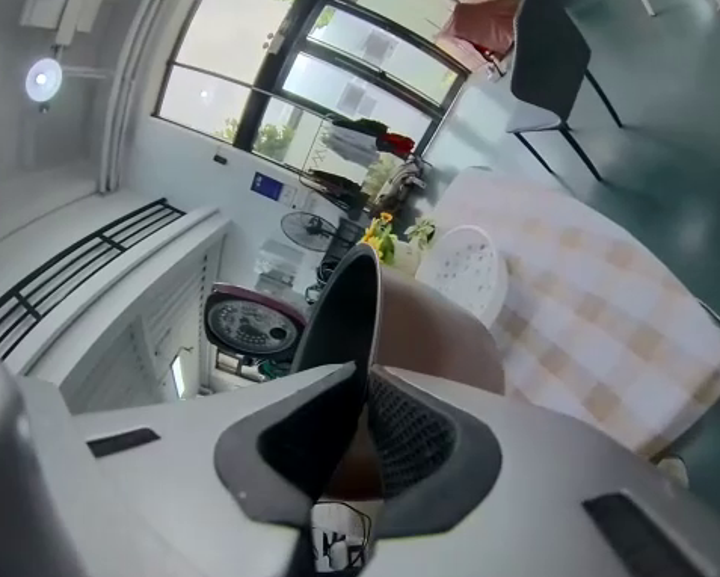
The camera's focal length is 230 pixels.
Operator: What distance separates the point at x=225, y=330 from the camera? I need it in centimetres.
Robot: about 59 cm
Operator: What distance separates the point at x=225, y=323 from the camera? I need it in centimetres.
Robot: about 58 cm
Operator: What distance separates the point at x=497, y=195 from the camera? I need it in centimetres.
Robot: about 37 cm
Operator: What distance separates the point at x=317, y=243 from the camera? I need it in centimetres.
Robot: about 323 cm
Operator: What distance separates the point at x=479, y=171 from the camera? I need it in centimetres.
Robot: about 45 cm
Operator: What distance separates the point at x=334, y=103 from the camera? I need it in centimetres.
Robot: about 254 cm
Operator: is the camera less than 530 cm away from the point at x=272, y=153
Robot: yes
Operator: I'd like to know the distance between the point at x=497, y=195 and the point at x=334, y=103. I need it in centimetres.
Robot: about 327 cm
